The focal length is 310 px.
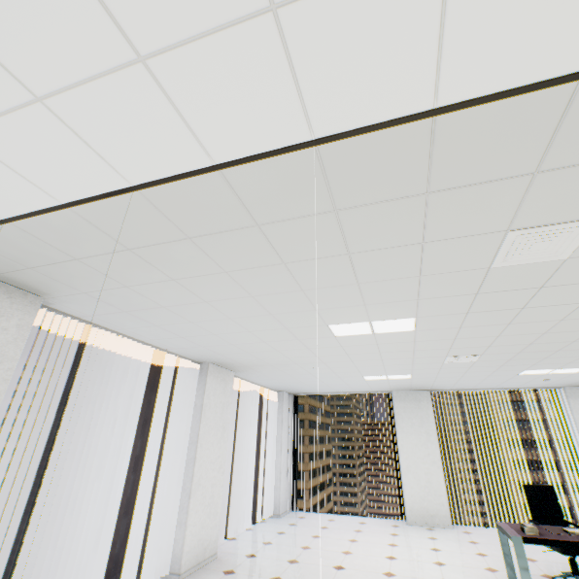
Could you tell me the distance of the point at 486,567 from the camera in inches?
194

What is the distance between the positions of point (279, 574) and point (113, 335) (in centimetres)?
421

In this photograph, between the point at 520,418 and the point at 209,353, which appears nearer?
the point at 209,353

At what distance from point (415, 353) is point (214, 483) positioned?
4.05m

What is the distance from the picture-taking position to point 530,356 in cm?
479

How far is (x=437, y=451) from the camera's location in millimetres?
7733

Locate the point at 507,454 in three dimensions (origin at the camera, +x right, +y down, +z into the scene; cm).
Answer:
(4142, 3121, 5855)

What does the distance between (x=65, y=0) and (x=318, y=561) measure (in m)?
6.86

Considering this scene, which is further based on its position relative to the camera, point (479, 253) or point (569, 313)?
point (569, 313)

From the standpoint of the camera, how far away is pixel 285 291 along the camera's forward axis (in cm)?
285

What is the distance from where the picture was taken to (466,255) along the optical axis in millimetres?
2200

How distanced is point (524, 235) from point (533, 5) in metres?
1.40

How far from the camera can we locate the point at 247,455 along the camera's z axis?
8578mm

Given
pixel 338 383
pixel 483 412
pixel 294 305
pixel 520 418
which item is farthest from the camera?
pixel 483 412

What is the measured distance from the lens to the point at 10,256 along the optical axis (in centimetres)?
240

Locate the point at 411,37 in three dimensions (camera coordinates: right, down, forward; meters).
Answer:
(0.40, -0.83, 1.01)

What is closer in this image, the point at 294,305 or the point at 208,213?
the point at 208,213

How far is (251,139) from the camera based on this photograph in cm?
138

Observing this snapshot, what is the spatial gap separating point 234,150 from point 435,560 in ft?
22.8

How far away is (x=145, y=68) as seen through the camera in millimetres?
1127

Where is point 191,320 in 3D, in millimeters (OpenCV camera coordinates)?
(-1122, 351, 3617)

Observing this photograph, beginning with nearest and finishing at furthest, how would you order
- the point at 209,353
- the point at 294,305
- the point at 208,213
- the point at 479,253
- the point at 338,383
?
the point at 208,213 < the point at 479,253 < the point at 294,305 < the point at 209,353 < the point at 338,383

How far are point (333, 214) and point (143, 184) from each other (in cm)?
106
